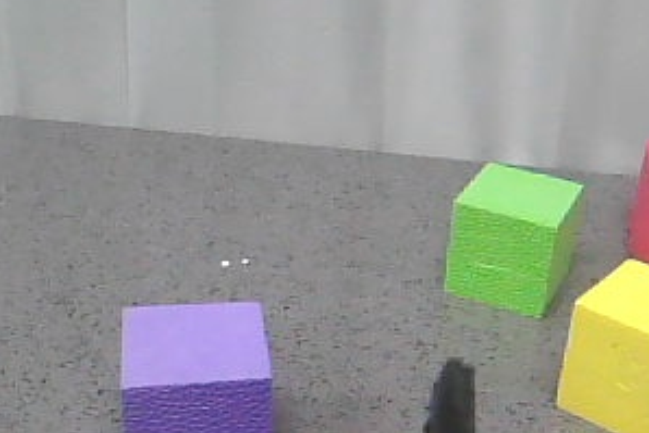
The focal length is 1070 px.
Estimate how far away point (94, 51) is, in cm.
75.6
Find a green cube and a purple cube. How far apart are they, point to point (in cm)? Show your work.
Green cube: at (519, 216), depth ≈ 58.2 cm
Purple cube: at (199, 384), depth ≈ 43.0 cm
Offset in the image plane ≈ 16.1 cm
Depth offset = 58.2 − 43.0 = 15.2 cm
Total distance = √(offset in the image plane² + depth offset²) = √(16.1² + 15.2²) = 22.1 cm
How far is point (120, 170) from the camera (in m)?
0.723
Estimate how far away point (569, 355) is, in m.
0.518
